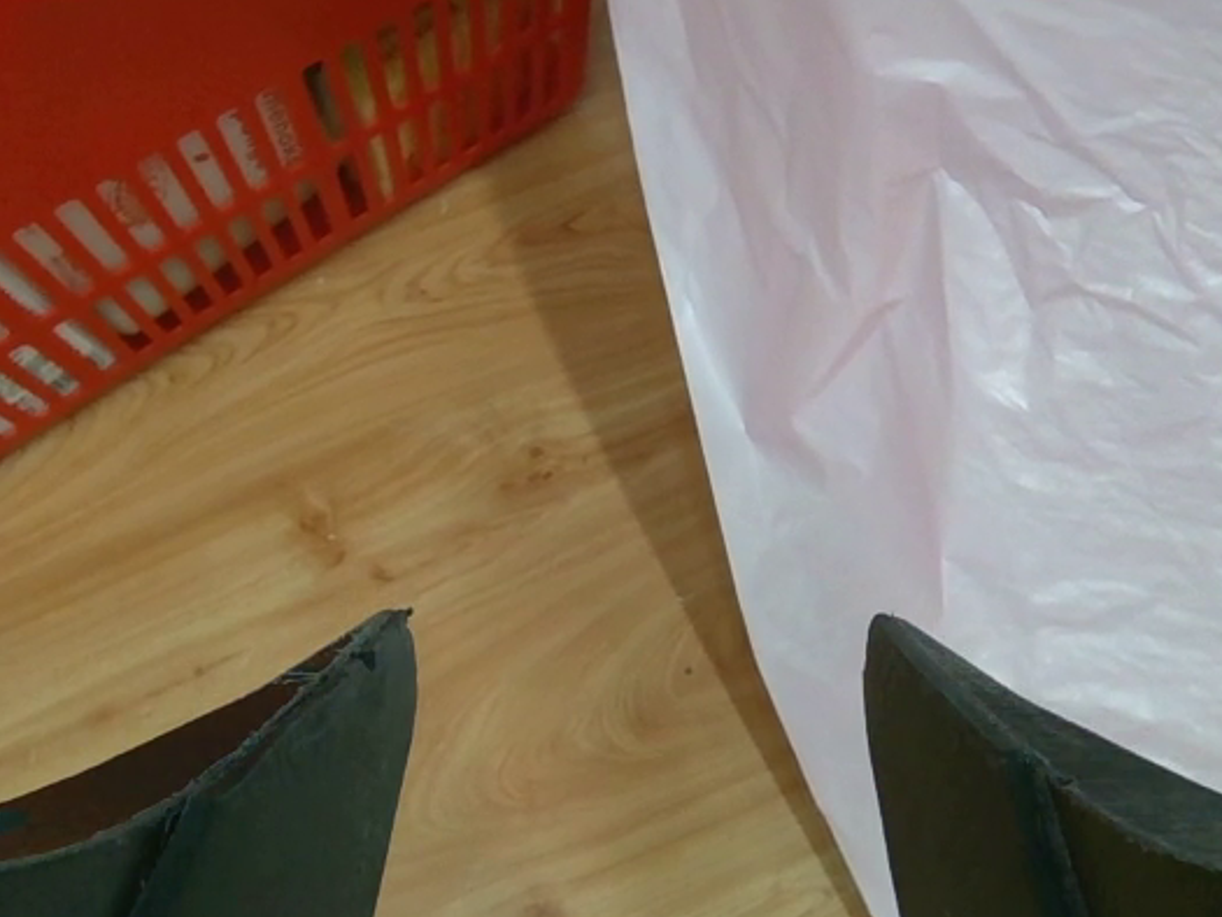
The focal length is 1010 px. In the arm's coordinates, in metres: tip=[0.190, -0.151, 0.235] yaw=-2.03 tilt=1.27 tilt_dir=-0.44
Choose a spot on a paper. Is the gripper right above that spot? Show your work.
Paper: at (1132, 219)
Where the gripper would land: (655, 798)
Offset right in the picture: about 0.209 m
Offset up in the picture: about 0.247 m
Picture right, in the arm's axes = (cos(yaw), sin(yaw)) = (cos(-2.03), sin(-2.03)) = (-0.443, -0.896)
Picture up, in the arm's axes = (-sin(yaw), cos(yaw)) = (0.896, -0.443)
Move = offset right * picture right + offset up * picture up = 0.209 * (-0.443, -0.896) + 0.247 * (0.896, -0.443) = (0.129, -0.297) m
New position = tip + move = (0.190, -0.151) + (0.129, -0.297) = (0.319, -0.448) m
Distance to move = sqrt(0.129^2 + (-0.297)^2) = 0.324 m
Lined up (within 0.02 m)? 0.324 >= 0.02, so no
